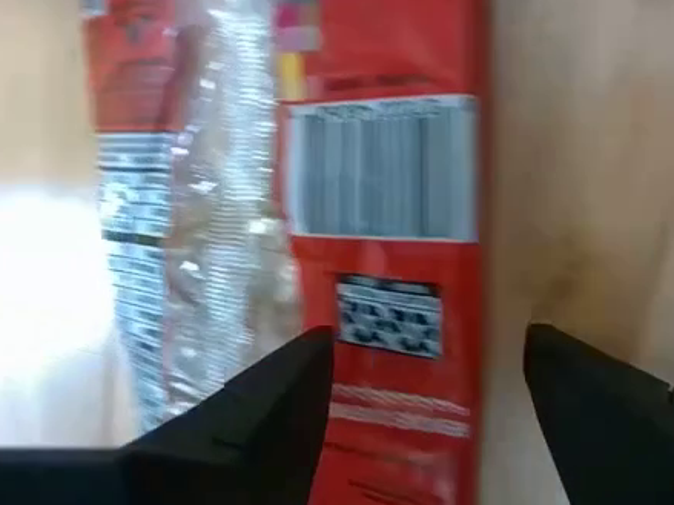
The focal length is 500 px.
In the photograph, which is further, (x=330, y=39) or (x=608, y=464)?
(x=330, y=39)

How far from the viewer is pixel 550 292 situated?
9.8 centimetres

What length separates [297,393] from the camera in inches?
3.02

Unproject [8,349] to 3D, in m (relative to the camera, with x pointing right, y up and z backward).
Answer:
(-0.115, -0.034, -0.186)

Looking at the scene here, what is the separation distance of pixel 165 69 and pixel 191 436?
9.3 cm

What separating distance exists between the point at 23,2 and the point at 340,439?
147 millimetres

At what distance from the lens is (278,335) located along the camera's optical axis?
117mm

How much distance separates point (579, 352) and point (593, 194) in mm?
30

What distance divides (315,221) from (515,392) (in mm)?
57

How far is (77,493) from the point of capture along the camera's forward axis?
1.48 inches

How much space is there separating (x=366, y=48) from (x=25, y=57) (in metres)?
0.111

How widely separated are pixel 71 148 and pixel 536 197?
0.427 ft

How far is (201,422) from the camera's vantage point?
6.6 cm

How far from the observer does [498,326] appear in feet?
0.343

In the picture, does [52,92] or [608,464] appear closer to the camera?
[608,464]

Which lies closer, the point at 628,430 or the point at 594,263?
the point at 628,430

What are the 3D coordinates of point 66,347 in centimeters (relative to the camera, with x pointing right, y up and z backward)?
(-8.8, -3.1, -17.2)

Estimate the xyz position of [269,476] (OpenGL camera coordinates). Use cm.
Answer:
(-0.9, -2.9, -6.6)

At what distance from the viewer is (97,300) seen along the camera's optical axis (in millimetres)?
160

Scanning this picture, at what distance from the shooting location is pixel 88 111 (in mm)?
145

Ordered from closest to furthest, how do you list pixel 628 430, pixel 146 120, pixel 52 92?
1. pixel 628 430
2. pixel 146 120
3. pixel 52 92

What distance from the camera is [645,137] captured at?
0.085m

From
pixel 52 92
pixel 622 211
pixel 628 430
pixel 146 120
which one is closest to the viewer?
pixel 628 430
